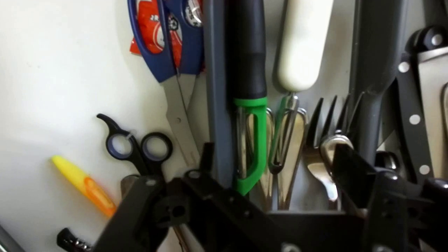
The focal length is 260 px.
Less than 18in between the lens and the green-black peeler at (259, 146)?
Yes.

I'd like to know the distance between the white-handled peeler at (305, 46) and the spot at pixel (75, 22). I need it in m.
0.184m.

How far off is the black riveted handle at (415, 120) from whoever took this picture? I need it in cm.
18.6cm.

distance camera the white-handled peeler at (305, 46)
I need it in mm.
174mm.

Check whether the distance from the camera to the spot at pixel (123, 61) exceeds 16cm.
Yes.

